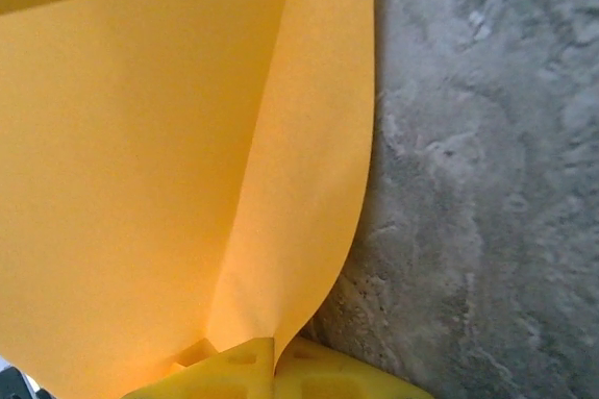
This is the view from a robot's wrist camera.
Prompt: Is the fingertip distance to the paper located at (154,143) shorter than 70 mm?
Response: yes

